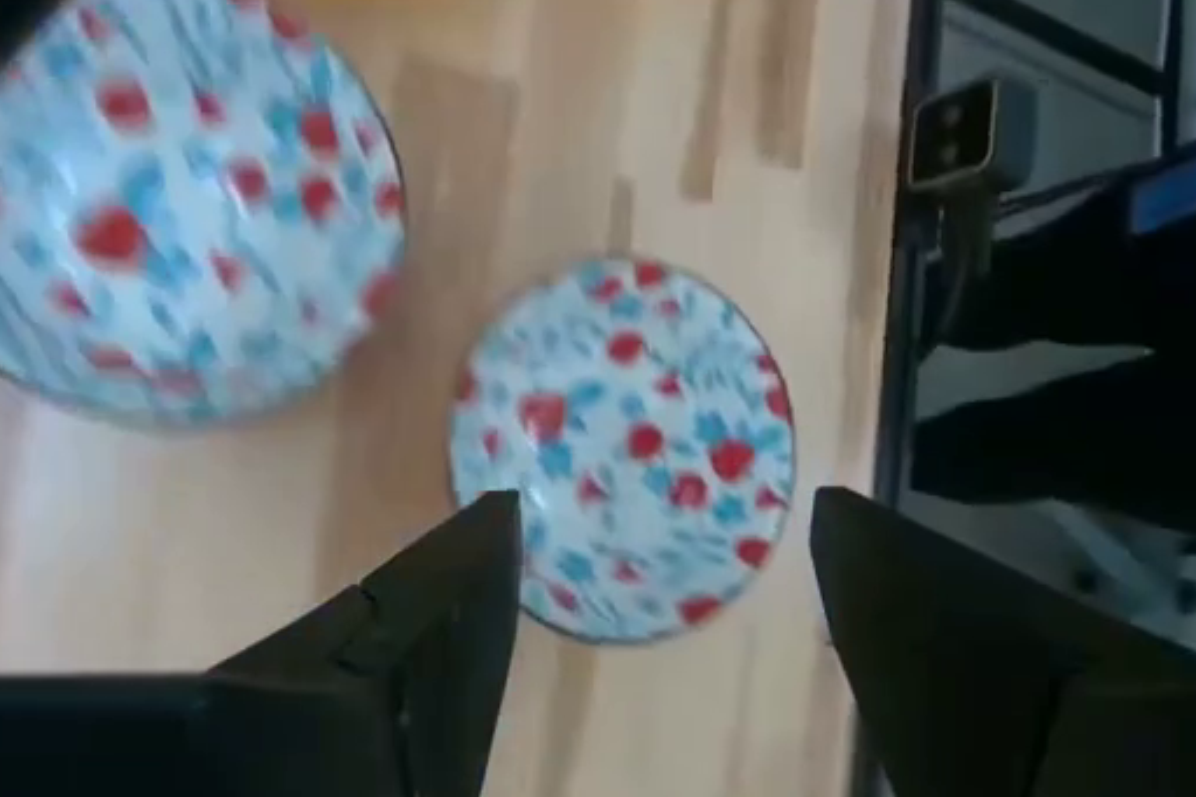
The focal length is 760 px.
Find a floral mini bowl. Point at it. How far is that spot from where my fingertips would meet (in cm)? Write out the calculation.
Where the fingertips would meet: pixel (675, 527), depth ≈ 11.0 cm
Floral mini bowl: pixel (145, 209), depth ≈ 23.2 cm
Ahead = object depth − fingertip depth = 23.2 − 11.0 = 12.2 cm
Right of the fingertips ≈ -15.2 cm
Down from the fingertips ≈ -7.7 cm
Total distance = √(ahead² + right² + down²) = √(12.2² + (-15.2)² + (-7.7)²) = 21.0 cm
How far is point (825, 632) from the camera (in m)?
0.329
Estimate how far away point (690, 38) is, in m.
0.319
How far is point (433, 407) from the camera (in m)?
0.270
